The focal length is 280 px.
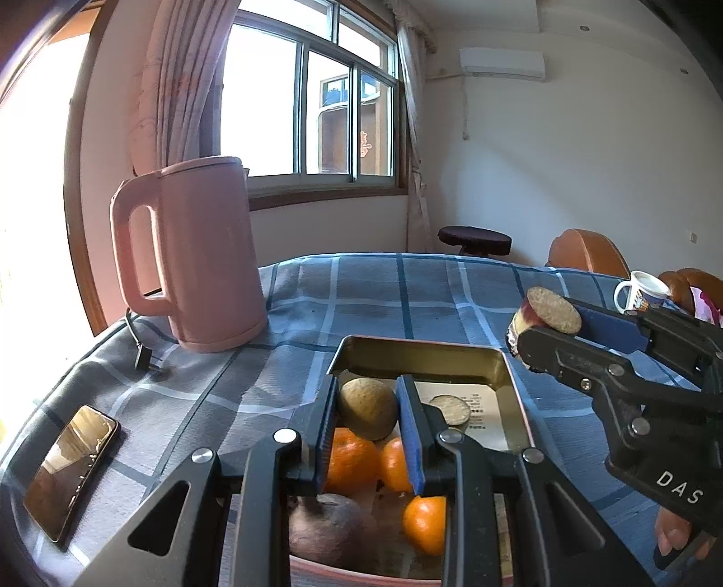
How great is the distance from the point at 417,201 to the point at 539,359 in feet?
8.22

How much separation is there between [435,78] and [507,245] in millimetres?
1827

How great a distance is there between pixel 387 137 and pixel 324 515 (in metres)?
2.52

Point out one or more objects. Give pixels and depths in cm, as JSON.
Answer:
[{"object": "tray", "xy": [497, 361], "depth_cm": 23.6}]

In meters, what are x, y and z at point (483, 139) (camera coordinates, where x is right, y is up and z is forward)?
(1.101, 1.591, 2.032)

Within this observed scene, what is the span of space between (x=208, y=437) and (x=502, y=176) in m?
2.71

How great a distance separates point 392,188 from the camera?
6.961 ft

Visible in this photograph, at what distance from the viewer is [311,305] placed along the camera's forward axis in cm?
39.7

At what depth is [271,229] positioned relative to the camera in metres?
1.23

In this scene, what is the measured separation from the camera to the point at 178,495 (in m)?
0.05

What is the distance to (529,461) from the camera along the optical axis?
0.06m

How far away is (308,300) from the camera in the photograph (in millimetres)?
406

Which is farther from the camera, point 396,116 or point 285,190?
point 396,116

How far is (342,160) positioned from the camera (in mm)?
1693

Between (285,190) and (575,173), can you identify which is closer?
(285,190)

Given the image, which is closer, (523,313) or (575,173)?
(523,313)

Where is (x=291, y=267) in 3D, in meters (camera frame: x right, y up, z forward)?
(-0.120, 0.073, 0.446)

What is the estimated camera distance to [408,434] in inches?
3.42
